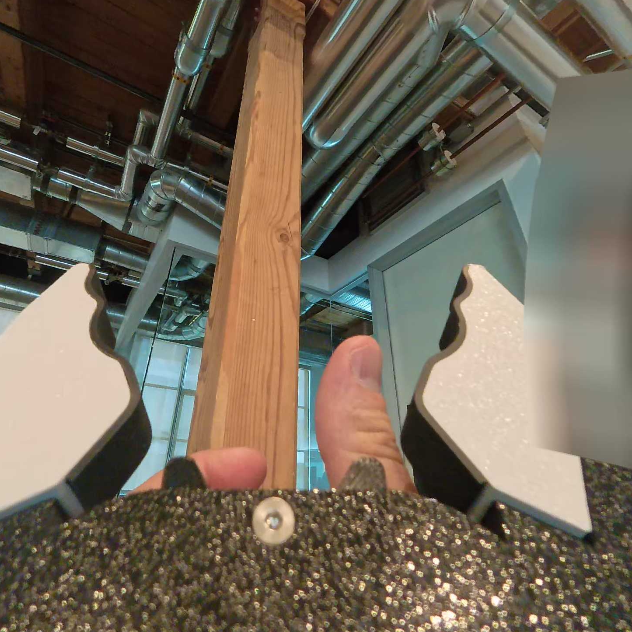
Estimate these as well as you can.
<question>What's the camera depth reading for the surface at [164, 581]? I need it in m.</question>
<answer>0.05 m</answer>
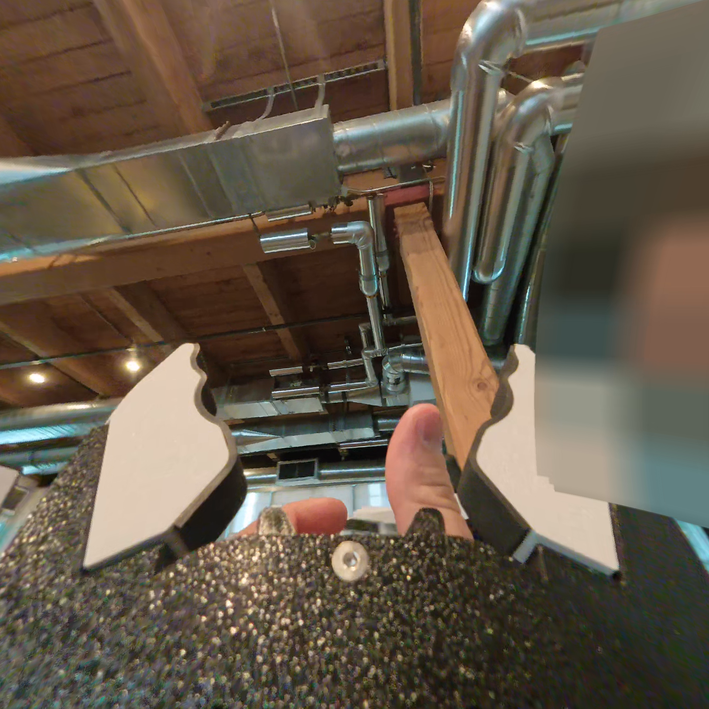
<question>What's the camera depth reading for the surface at [527, 251]? I need it in m.</question>
<answer>1.76 m</answer>
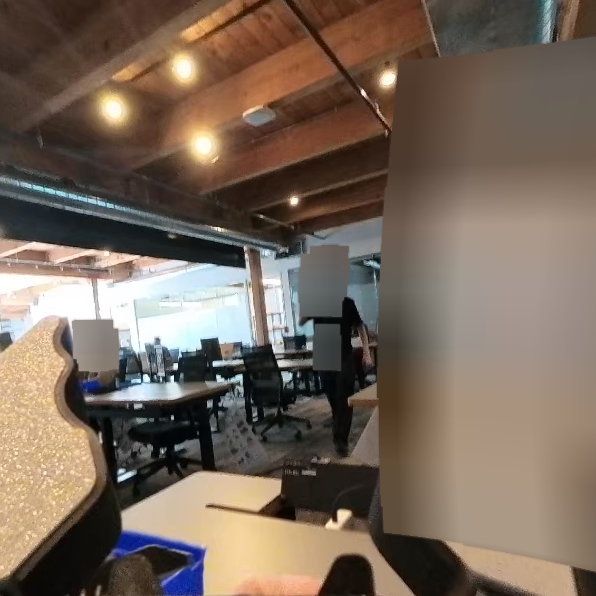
<question>What's the camera depth reading for the surface at [397, 7]? I need it in m.</question>
<answer>3.36 m</answer>
